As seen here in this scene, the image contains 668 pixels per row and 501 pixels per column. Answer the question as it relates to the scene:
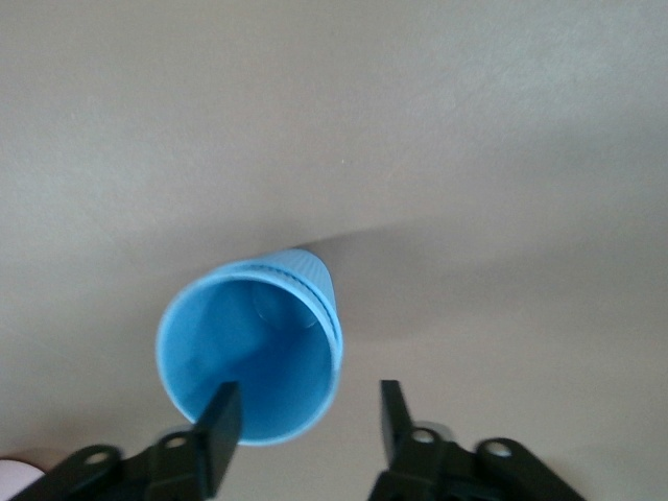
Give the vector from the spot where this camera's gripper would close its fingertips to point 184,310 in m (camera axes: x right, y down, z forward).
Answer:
(-0.063, -0.031, 0.032)

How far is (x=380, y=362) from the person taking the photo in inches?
12.39

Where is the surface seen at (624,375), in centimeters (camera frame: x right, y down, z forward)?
(22.1, 9.4, 30.7)

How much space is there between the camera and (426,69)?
0.862ft

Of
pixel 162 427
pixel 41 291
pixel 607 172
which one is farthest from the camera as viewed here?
pixel 162 427

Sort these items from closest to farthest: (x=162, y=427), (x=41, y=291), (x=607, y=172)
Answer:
(x=607, y=172), (x=41, y=291), (x=162, y=427)

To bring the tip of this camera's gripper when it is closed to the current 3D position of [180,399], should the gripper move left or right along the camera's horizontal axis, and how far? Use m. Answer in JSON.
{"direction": "left", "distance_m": 0.061}

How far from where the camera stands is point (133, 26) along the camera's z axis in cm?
26.5

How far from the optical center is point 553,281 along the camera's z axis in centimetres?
29.2

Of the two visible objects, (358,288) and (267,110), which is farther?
(358,288)

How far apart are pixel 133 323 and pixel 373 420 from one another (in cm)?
20.7

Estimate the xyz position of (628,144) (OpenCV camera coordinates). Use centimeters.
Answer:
(19.5, -7.2, 26.7)

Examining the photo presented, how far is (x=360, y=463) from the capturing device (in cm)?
33.9

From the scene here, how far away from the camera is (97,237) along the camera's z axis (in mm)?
301

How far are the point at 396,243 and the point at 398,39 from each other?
0.445ft

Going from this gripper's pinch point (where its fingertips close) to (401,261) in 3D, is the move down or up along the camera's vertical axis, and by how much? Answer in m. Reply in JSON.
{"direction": "up", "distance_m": 0.053}

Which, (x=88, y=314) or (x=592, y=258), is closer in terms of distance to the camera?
(x=592, y=258)

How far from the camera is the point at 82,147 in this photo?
0.285 m

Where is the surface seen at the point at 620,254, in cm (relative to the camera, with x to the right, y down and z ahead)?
(20.2, 0.1, 28.4)

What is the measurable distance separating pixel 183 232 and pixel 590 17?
306mm

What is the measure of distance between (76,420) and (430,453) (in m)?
0.353

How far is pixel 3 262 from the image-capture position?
310 millimetres

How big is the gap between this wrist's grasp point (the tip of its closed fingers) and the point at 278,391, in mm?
63

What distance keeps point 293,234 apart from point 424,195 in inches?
3.80

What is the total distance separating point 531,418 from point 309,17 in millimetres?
338

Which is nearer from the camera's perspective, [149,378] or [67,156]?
[67,156]

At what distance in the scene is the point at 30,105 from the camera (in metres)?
0.280
